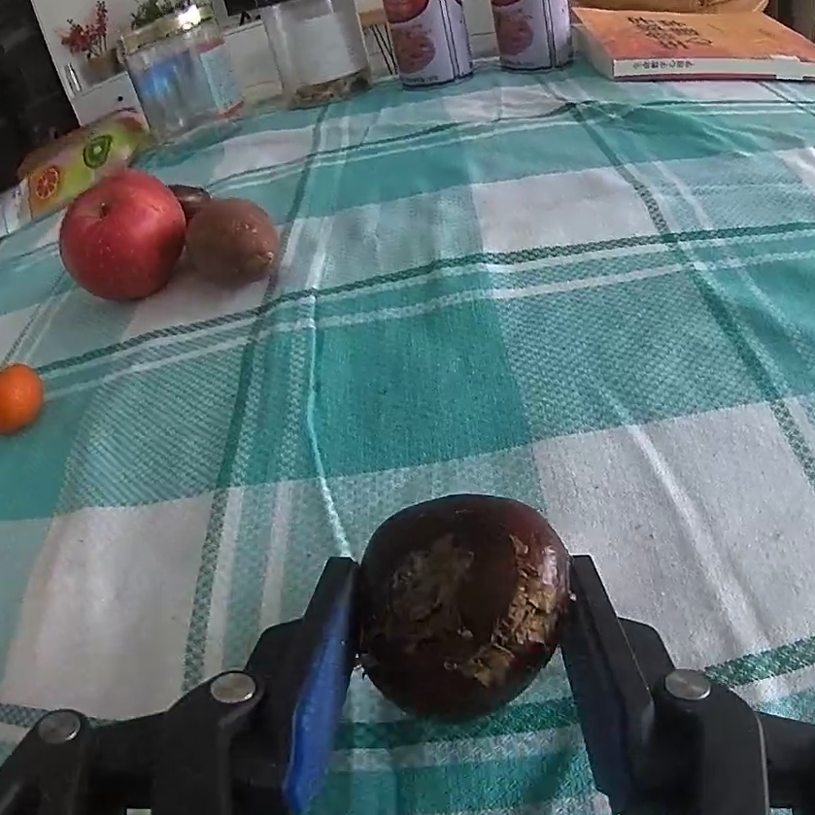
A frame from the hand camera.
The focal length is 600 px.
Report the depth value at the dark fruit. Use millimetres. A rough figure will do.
93 mm
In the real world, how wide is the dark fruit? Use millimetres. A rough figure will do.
37 mm
